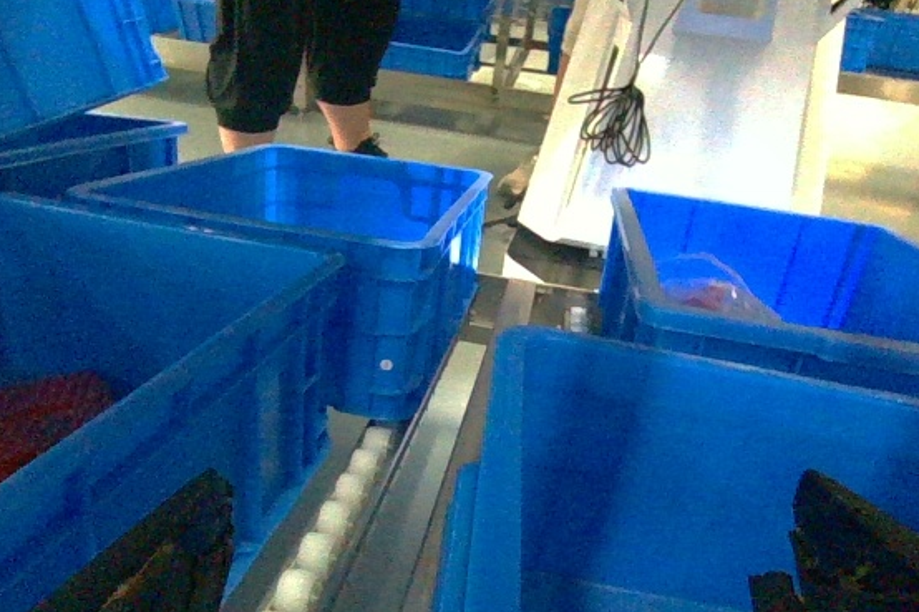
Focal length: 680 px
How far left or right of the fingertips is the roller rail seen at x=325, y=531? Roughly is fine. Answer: left 10 cm
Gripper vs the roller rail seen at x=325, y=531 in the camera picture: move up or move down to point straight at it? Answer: down
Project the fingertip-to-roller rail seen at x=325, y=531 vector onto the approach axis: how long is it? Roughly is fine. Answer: 27 cm
